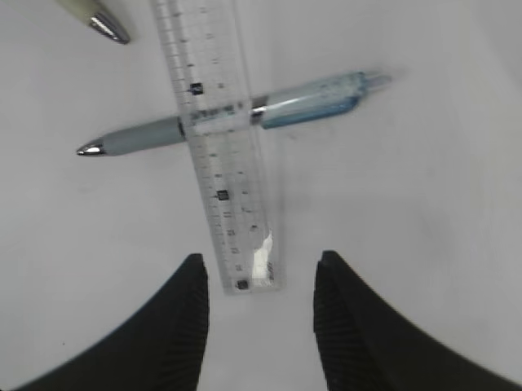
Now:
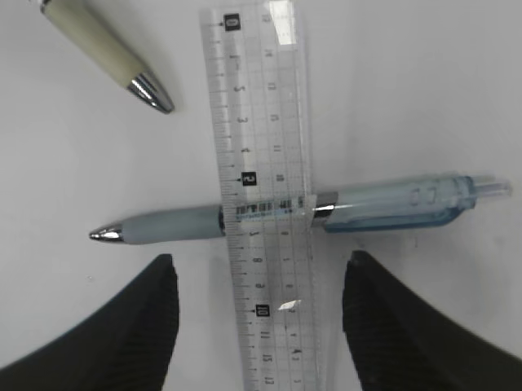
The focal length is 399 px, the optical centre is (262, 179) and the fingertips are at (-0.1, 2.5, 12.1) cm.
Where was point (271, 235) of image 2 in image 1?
[221, 133]
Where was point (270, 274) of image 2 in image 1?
[224, 165]
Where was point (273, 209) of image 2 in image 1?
[220, 113]
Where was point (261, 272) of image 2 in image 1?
[217, 164]
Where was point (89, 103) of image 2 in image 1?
[58, 42]
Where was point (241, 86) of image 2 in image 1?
[179, 12]
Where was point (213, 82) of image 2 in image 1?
[157, 11]
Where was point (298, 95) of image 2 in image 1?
[227, 16]
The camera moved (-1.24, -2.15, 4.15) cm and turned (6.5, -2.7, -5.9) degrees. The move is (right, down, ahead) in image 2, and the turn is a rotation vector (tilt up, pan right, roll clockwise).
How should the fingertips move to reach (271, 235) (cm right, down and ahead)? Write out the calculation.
In image 1: (221, 133)
Lens distortion: small
With the camera's turn undone = (221, 133) rotated by (-6.5, 2.7, 5.9) degrees = (243, 176)
Parallax in y = 176 − 235 = -59 px
Pixels from centre = 176 − 179 = -3 px
Depth = (focal length × move down − pixels from centre × move ahead) / parallax = (399 × (-2.15) − (-3) × 4.15) / (-59) = (-857.85 − (-12.45)) / (-59) = -845.4 / (-59) = 14.3 cm
Right of the camera = (x − centre x) × depth / focal length = (271 − 262) × 14.3 / 399 = 0.3 cm
Down from the camera = (y − centre y) × depth / focal length = (235 − 179) × 14.3 / 399 = 2.0 cm
From the fingertips = (right, down, depth) − fingertips = (0.3, 2.0, 14.3) − (-0.1, 2.5, 12.1) = (0.4, -0.5, 2.2) cm
Between the fingers? no
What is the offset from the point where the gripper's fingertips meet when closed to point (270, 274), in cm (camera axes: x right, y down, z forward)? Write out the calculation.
In image 1: (224, 165)
Lens distortion: small
With the camera's turn undone = (224, 165) rotated by (-6.5, 2.7, 5.9) degrees = (242, 207)
Parallax in y = 207 − 274 = -67 px
Pixels from centre = 207 − 179 = 28 px
Depth = (focal length × move down − pixels from centre × move ahead) / parallax = (399 × (-2.15) − 28 × 4.15) / (-67) = (-857.85 − 116.2) / (-67) = -974.05 / (-67) = 14.5 cm
Right of the camera = (x − centre x) × depth / focal length = (270 − 262) × 14.5 / 399 = 0.3 cm
Down from the camera = (y − centre y) × depth / focal length = (274 − 179) × 14.5 / 399 = 3.5 cm
From the fingertips = (right, down, depth) − fingertips = (0.3, 3.5, 14.5) − (-0.1, 2.5, 12.1) = (0.4, 1.0, 2.4) cm
Between the fingers? no
